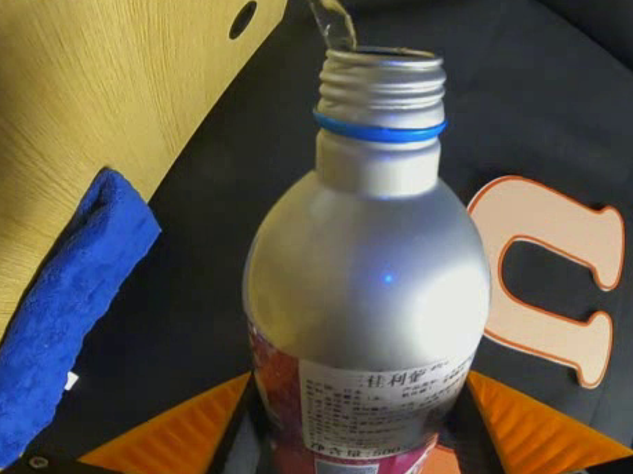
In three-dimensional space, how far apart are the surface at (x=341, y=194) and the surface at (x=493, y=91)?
The distance is about 61.0 cm.
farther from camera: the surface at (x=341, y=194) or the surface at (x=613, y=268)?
The surface at (x=613, y=268) lies farther out.
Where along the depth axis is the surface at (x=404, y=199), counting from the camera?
That's 8.5 cm.
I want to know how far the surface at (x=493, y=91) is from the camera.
The surface at (x=493, y=91) sits about 58.8 cm away.
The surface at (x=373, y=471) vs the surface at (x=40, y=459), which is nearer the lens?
Pretty sure it's the surface at (x=40, y=459).
